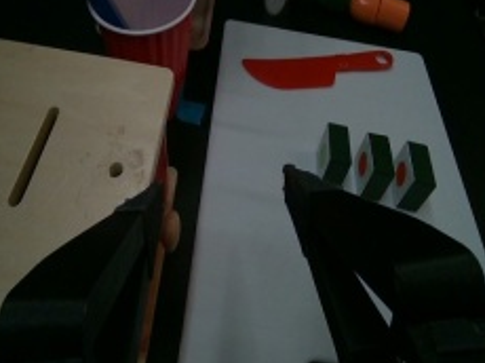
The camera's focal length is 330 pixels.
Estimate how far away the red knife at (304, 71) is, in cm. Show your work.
Real span ≈ 18.2 cm
Edge pixels: (252, 75), (391, 66)
Apparent span = √((391 - 252)² + (75 - 66)²) = 139 px
Depth = focal length · real span / apparent span = 330 · 18.2 / 139 = 43.2 cm
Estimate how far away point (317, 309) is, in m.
0.275
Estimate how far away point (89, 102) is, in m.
0.221
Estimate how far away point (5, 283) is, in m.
0.162
